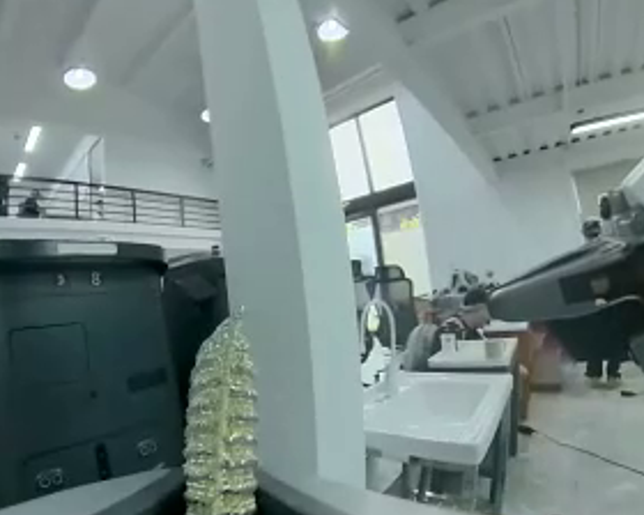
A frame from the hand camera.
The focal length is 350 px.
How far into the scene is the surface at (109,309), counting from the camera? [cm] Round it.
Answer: 66
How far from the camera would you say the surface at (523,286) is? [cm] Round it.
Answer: 26
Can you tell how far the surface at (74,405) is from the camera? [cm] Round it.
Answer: 54
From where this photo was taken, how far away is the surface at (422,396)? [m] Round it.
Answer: 1.32
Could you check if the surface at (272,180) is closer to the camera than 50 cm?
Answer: nope
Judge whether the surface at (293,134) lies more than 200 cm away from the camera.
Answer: nope
